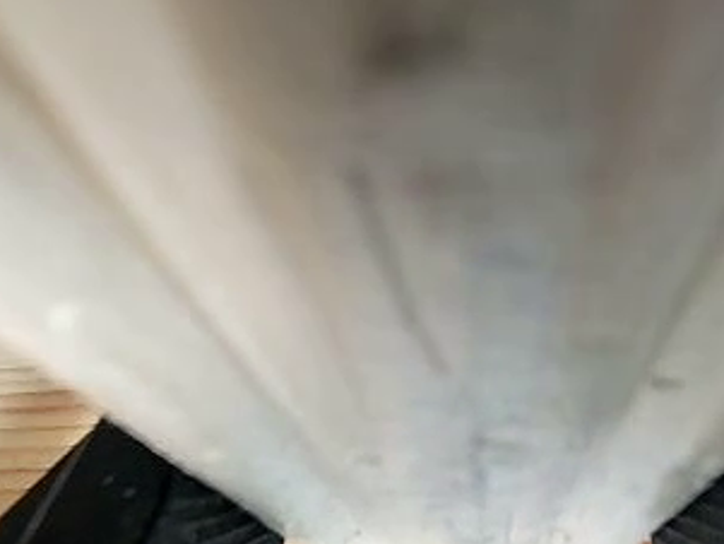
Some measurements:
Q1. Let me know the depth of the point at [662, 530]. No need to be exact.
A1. 8 centimeters

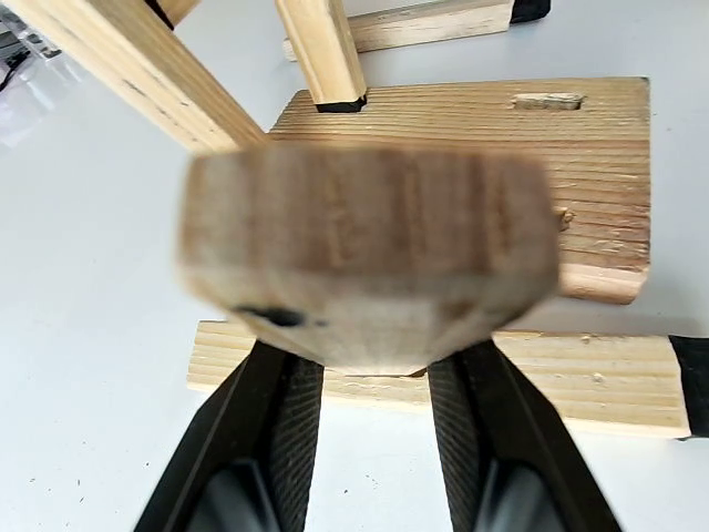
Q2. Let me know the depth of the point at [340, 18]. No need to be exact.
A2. 21 centimeters

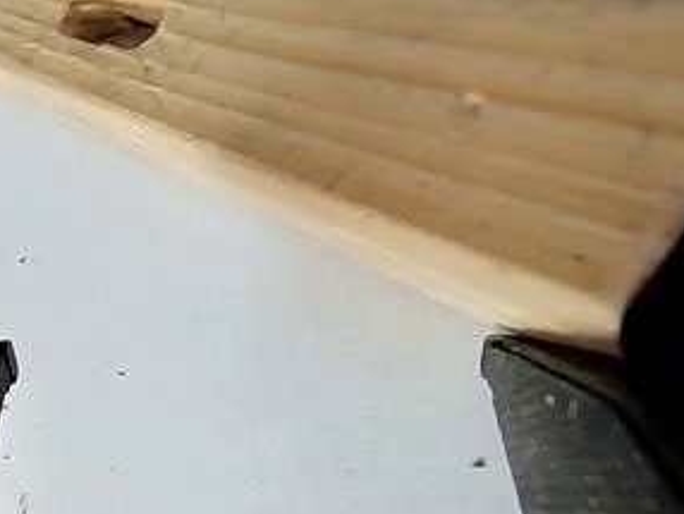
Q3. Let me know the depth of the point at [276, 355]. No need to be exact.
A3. 12 centimeters

